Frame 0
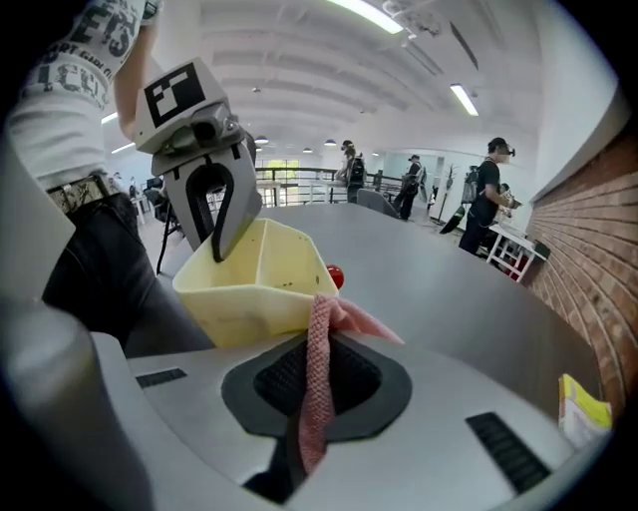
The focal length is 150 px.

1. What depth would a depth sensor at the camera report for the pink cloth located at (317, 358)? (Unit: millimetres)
79 mm
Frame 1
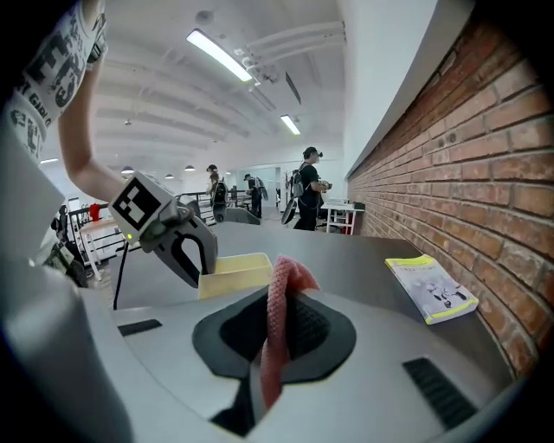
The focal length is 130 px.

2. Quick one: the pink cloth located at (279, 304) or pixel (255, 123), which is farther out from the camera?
pixel (255, 123)
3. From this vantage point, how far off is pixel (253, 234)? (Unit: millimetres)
724 mm
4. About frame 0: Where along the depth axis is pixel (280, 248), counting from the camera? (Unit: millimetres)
174 mm
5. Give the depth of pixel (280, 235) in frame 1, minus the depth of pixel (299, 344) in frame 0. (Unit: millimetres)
616 mm
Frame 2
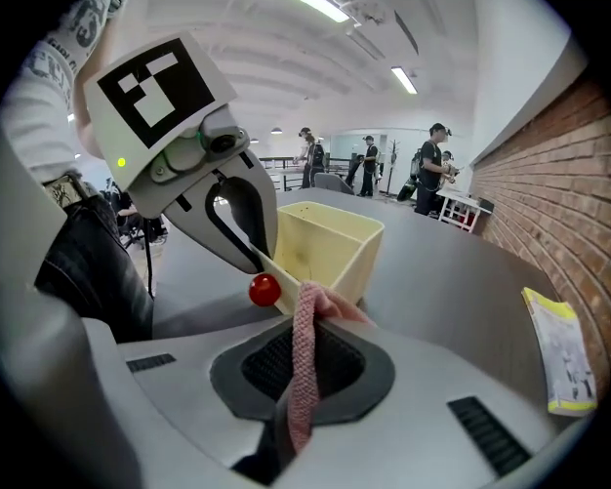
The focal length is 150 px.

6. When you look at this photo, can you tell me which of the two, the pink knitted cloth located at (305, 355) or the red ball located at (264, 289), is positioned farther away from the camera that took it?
the red ball
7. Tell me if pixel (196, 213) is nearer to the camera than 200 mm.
yes
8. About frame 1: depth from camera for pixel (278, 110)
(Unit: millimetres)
2586 mm
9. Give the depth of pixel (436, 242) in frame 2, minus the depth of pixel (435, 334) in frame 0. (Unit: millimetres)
163 mm
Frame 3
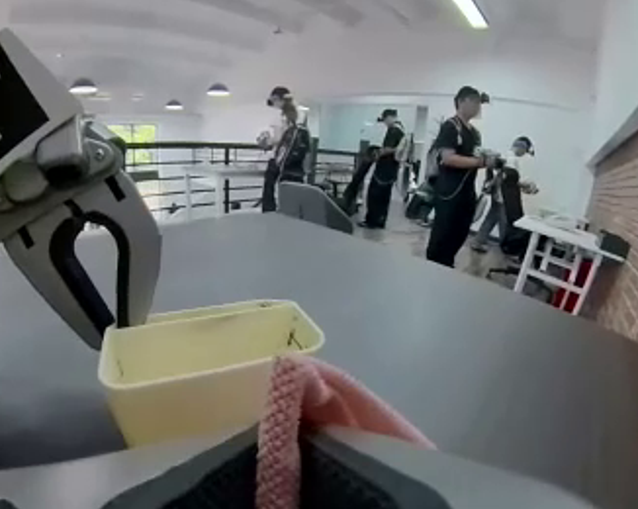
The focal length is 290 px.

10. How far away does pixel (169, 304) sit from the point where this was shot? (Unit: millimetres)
372 mm
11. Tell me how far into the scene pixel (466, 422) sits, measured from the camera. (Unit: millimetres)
236 mm
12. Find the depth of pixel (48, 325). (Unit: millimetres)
274 mm
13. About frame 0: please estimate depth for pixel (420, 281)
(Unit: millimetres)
253 mm
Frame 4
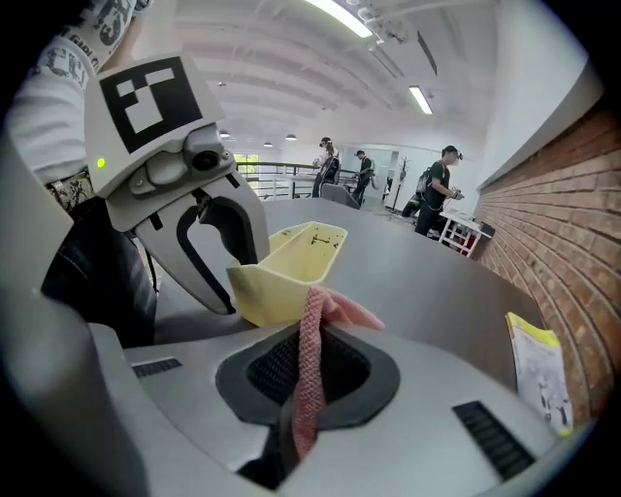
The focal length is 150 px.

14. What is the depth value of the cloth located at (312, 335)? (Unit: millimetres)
81 mm
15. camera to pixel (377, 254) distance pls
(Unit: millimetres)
360 mm
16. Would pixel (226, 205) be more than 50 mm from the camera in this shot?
yes
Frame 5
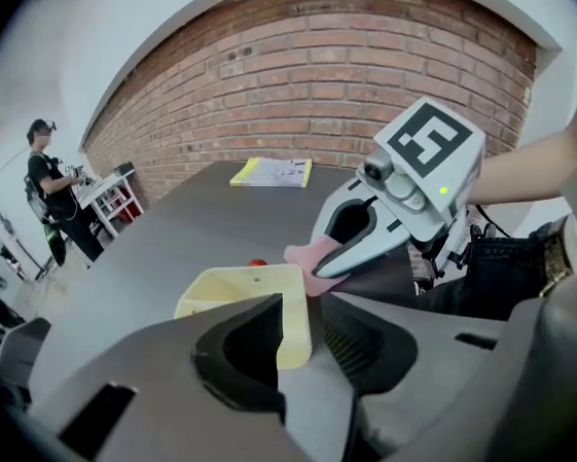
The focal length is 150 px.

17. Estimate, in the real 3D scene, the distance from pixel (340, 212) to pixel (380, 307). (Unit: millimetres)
110 mm
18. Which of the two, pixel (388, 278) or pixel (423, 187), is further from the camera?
pixel (388, 278)
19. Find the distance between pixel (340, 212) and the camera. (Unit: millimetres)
160 mm
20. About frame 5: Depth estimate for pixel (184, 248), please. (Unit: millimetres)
329 mm
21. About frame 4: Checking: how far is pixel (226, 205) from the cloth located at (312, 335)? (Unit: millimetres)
117 mm
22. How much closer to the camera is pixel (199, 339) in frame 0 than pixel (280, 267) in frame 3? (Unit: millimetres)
401 mm
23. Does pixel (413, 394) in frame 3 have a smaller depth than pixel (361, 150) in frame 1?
yes
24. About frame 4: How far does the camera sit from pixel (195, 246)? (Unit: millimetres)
311 mm
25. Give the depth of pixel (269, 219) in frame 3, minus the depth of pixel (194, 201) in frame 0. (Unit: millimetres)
790 mm
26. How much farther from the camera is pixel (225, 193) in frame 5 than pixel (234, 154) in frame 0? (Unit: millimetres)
364 mm
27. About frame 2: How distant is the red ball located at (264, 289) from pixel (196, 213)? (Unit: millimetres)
83 mm
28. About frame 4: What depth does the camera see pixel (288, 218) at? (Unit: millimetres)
539 mm
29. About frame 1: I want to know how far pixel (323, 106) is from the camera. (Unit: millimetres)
2669 mm
